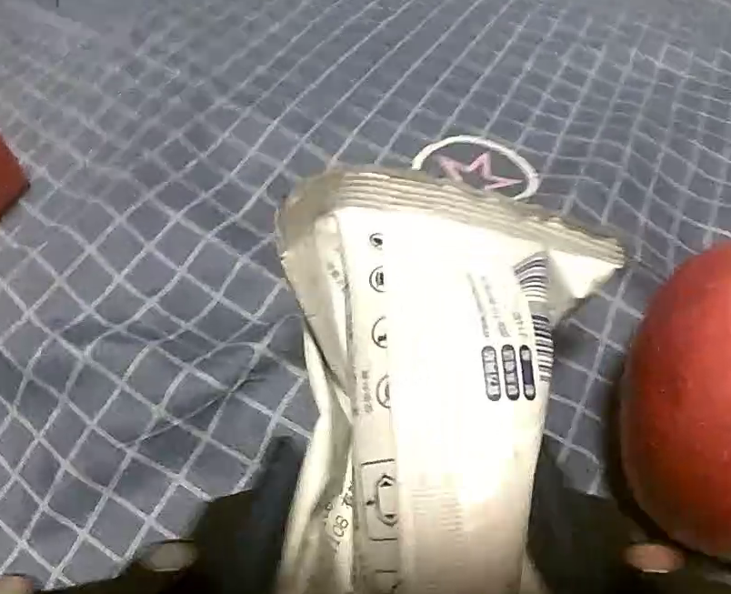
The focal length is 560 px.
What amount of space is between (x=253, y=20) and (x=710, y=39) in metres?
0.257

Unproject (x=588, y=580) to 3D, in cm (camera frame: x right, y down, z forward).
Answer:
(3.3, 4.4, 7.3)

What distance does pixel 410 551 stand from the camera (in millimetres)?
89

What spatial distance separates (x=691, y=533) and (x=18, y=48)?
13.76 inches

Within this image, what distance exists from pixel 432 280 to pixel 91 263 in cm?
12.7

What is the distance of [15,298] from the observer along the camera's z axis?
165 mm

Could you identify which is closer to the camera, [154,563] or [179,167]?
[154,563]

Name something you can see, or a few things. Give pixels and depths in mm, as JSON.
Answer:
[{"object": "crumpled white wrapper", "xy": [422, 416], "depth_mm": 96}]

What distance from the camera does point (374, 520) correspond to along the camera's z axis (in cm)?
9.3

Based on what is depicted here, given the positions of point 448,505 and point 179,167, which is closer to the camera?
point 448,505

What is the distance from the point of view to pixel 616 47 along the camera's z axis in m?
0.247

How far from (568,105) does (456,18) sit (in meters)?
0.076

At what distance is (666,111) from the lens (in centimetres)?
22.3

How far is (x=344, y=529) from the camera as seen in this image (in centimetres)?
9.7

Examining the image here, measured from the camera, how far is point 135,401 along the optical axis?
5.93 inches

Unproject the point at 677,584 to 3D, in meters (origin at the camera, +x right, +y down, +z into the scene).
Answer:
(0.046, 0.044, 0.067)

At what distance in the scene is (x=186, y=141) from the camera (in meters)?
0.203

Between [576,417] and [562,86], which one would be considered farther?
[562,86]
